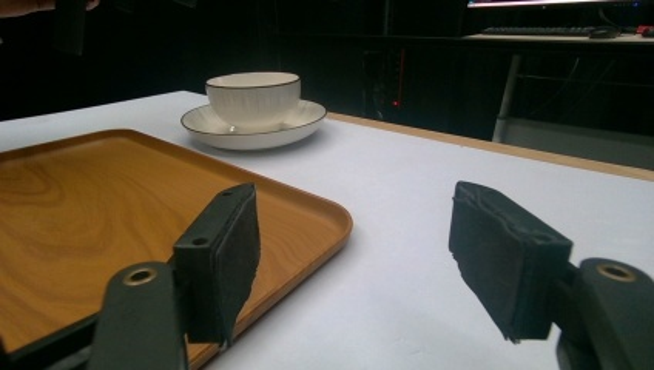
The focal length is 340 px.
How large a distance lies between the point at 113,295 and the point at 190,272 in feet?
0.045

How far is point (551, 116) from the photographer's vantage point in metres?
1.553

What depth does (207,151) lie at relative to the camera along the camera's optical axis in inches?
15.21

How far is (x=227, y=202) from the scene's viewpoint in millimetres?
88

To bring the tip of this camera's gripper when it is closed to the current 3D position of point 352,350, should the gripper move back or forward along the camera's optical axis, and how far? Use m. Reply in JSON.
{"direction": "forward", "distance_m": 0.044}

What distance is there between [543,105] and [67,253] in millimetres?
1831

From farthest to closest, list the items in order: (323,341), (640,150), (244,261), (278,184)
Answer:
(640,150) > (278,184) > (323,341) > (244,261)

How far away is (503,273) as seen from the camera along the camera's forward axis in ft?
0.245

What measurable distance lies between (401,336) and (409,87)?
1.722 metres

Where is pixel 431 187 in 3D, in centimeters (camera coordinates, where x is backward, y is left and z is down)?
(-30.6, -9.6, 0.2)

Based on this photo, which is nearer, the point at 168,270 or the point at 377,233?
the point at 168,270

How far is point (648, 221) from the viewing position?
0.254 metres

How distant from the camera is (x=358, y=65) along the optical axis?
5.670 feet

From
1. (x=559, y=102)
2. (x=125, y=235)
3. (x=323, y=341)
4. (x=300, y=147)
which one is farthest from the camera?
(x=559, y=102)

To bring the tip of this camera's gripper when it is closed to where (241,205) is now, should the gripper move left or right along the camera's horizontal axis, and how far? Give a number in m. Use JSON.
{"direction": "left", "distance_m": 0.031}

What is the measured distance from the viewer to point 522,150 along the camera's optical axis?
0.441 m

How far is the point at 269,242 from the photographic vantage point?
22.8cm

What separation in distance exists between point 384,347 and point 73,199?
281mm

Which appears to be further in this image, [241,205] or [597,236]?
[597,236]

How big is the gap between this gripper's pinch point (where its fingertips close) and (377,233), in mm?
136

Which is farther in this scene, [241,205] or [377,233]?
[377,233]

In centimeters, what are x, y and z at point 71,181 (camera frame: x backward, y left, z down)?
(-31.6, 24.2, -0.3)

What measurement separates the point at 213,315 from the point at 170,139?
0.408 m

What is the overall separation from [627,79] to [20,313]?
1.904m

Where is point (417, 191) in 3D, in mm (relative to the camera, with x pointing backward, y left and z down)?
(-298, -81, 6)

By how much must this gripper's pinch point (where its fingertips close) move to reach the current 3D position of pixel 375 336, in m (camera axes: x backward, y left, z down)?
(-0.051, -0.015, 0.068)

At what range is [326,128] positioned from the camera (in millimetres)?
466
